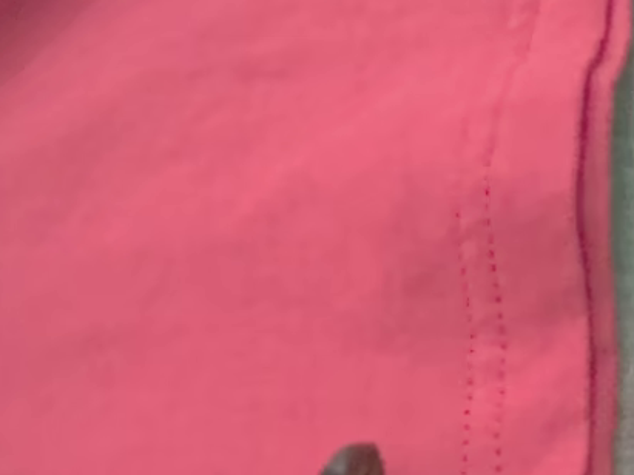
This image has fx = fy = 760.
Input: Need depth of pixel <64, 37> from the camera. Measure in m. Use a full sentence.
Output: From the viewpoint of this photo, pixel <64, 37> is 0.18 m away.
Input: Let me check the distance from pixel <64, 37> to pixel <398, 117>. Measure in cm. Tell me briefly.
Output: Straight-line distance, pixel <64, 37> to pixel <398, 117>: 8 cm.
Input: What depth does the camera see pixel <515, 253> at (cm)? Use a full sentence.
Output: From the lens, pixel <515, 253> is about 11 cm away.
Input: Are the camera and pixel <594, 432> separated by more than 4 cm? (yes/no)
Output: yes
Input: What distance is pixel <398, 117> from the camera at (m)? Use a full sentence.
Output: Along the camera's viewing axis, pixel <398, 117> is 0.13 m out.
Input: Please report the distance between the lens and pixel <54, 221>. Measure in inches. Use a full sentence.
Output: From the viewpoint of this photo, pixel <54, 221> is 6 in away.
